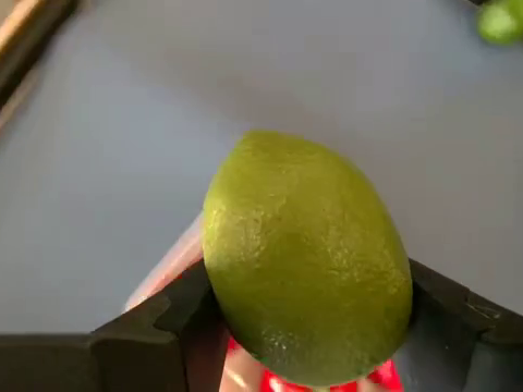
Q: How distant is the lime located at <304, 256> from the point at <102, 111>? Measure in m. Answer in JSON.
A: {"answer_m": 0.284}
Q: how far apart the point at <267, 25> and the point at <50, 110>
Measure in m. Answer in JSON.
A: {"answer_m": 0.207}
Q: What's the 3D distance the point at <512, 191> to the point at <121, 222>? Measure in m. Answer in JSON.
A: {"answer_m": 0.356}
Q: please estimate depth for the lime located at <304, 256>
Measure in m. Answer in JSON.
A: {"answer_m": 0.069}
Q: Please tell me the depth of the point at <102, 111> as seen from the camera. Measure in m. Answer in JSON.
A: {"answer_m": 0.300}
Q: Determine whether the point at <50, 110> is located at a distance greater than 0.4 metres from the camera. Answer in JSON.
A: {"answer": false}
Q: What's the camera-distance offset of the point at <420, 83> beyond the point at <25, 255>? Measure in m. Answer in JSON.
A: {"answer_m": 0.073}
